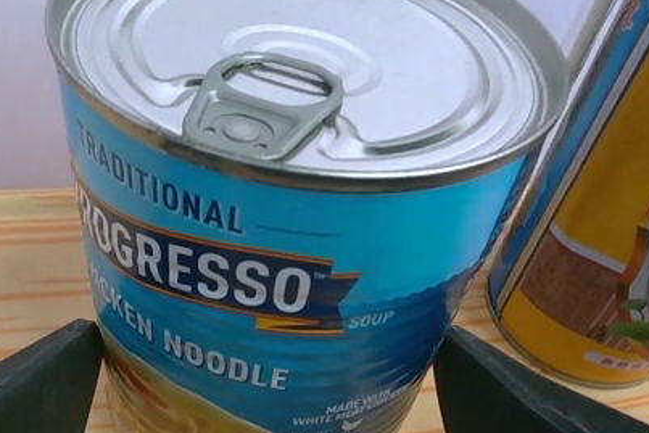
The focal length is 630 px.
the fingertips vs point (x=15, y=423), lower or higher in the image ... higher
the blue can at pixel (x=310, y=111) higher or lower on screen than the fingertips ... higher
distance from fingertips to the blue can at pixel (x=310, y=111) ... 8 centimetres
